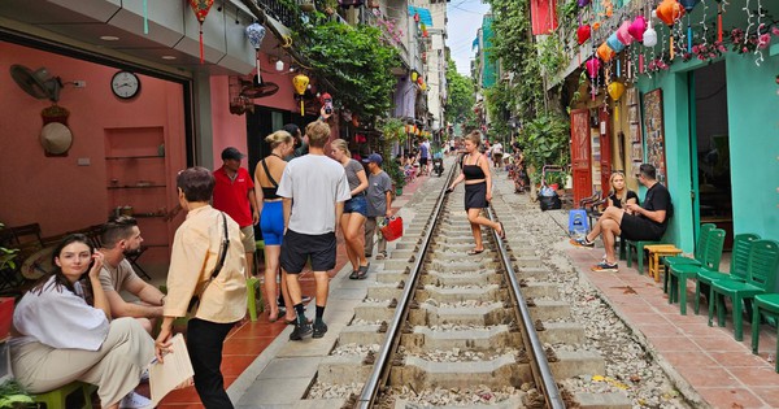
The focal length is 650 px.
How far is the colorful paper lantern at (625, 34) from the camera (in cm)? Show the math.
Edges: (624, 21), (628, 45)
True span ≈ 34.6 cm
Span in pixels = √((628 - 624)² + (45 - 21)²) = 24 px
Distance = focal length × true span / span in pixels = 650 × 34.6 / 24 = 937.1 cm
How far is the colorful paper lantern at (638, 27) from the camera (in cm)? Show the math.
Edges: (641, 15), (633, 39)
True span ≈ 31.3 cm
Span in pixels = √((641 - 633)² + (39 - 15)²) = 25 px
Distance = focal length × true span / span in pixels = 650 × 31.3 / 25 = 813.8 cm
